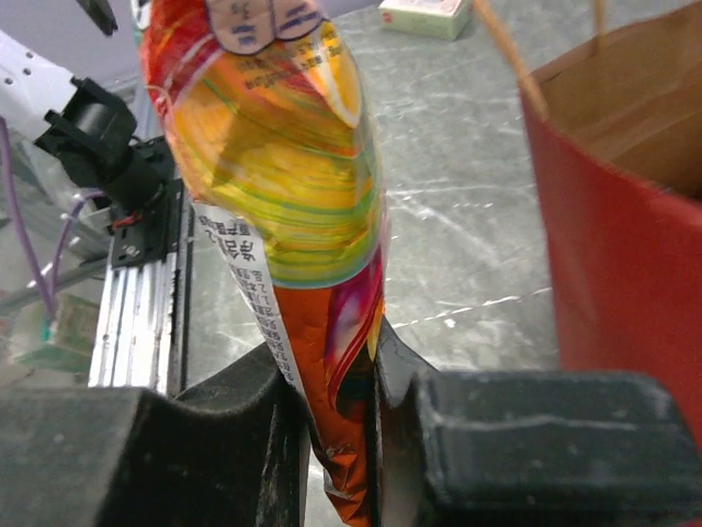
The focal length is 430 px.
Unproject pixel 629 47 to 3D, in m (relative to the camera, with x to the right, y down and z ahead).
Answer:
(0.125, -0.098, 0.197)

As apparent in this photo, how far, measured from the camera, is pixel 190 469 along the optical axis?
1.98 inches

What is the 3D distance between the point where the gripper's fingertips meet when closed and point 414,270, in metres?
0.268

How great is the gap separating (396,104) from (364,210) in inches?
19.25

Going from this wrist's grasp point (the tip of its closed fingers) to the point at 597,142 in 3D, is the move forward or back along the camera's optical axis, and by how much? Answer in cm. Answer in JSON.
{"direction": "forward", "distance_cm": 8.7}

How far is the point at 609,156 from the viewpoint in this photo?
0.807 ft

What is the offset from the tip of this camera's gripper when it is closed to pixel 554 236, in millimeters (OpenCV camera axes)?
(96, -28, 55)

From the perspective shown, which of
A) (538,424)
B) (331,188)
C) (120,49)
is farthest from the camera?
(120,49)

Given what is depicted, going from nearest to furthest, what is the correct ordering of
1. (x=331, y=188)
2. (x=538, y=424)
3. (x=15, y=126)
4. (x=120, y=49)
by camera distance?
(x=538, y=424) → (x=331, y=188) → (x=15, y=126) → (x=120, y=49)

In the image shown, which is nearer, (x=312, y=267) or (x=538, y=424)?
(x=538, y=424)

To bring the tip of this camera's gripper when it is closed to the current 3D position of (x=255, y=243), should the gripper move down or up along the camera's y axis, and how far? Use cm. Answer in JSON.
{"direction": "up", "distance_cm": 2.0}

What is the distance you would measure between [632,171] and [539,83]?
10.7 cm

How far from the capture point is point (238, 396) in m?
0.072

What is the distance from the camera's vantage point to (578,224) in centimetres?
17.5

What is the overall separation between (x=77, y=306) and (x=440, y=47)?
50.53 inches

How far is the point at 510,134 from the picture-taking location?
0.463 meters

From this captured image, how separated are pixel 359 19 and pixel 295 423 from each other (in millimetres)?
657

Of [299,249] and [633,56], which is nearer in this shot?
[299,249]

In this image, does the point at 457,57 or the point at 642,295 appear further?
the point at 457,57

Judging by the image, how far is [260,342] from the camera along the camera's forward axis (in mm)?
414

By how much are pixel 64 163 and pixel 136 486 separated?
0.497 meters

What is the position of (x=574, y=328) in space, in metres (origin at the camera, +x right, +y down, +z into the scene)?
(0.106, 0.034, 0.212)

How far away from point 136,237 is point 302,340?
1.631ft

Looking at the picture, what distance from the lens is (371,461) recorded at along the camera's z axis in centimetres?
11.2

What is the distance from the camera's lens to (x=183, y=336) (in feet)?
1.439

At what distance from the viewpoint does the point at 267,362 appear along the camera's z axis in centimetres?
9.2

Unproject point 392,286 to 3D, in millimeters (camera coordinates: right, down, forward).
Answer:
(31, 24, 409)
